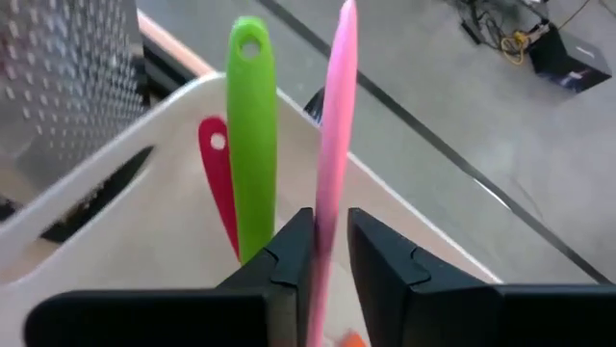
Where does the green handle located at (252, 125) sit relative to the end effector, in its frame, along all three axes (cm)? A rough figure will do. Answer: left: 3, up: 3 and forward: 1
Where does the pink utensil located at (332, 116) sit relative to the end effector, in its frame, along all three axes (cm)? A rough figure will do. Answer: left: 0, up: 4 and back: 0
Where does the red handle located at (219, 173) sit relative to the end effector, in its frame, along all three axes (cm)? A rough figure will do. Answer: left: 5, up: 1 and forward: 2
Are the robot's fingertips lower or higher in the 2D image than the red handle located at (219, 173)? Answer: lower
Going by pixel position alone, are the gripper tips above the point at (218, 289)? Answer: yes
